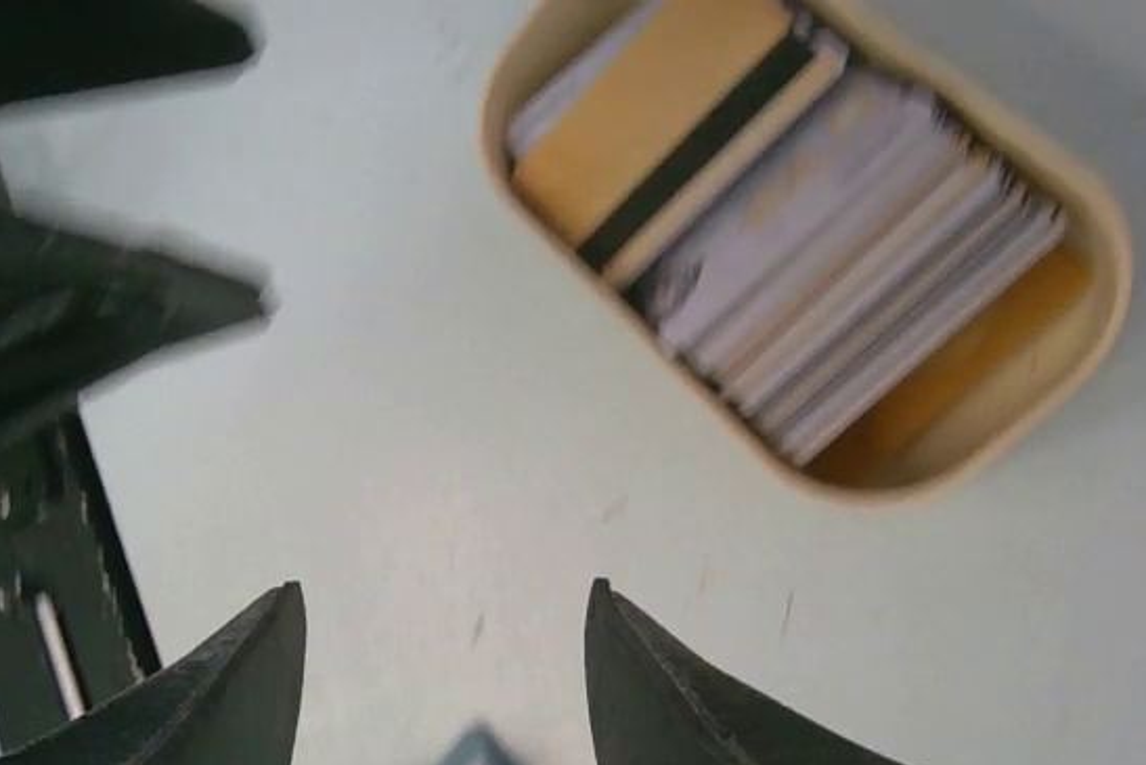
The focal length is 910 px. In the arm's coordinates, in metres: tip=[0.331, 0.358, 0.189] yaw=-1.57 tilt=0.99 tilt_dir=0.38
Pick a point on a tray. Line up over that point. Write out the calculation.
Tray: at (1103, 315)
Where the gripper would land: (704, 552)
Gap right in the image ~ 0.106 m
Gap up in the image ~ 0.063 m
Image right, in the arm's axes = (cos(yaw), sin(yaw)) = (cos(-1.57), sin(-1.57)) = (0.001, -1.000)
Image up, in the arm's axes = (-sin(yaw), cos(yaw)) = (1.000, 0.001)
Move = gap right * image right + gap up * image up = 0.106 * (0.001, -1.000) + 0.063 * (1.000, 0.001) = (0.063, -0.106) m
New position = tip + move = (0.331, 0.358) + (0.063, -0.106) = (0.394, 0.252) m
Length of the move = sqrt(0.063**2 + (-0.106)**2) = 0.123 m
Lined up already (within 0.02 m)? 0.123 >= 0.02, so no
